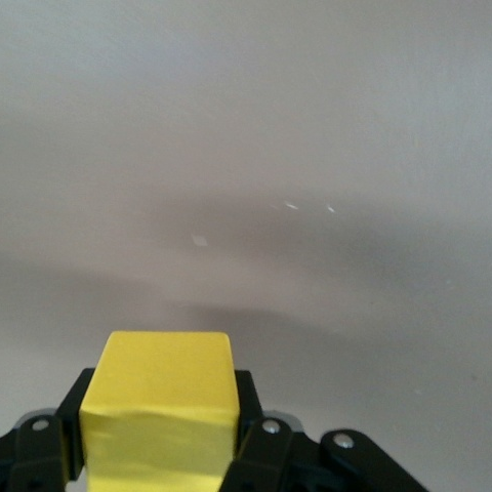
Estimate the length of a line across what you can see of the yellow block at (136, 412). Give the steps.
Real span ~ 4.8 cm
Edges: (80, 412), (238, 412)
Apparent span = 238 - 80 = 158 px
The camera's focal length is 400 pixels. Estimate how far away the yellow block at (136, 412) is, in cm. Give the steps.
Depth = focal length * real span / apparent span = 400 * 4.8 / 158 = 12.2 cm
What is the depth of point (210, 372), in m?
0.136
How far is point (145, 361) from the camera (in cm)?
14.2
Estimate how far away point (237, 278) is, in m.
0.235
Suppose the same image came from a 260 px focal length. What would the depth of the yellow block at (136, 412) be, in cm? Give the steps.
Depth = focal length * real span / apparent span = 260 * 4.8 / 158 = 7.9 cm
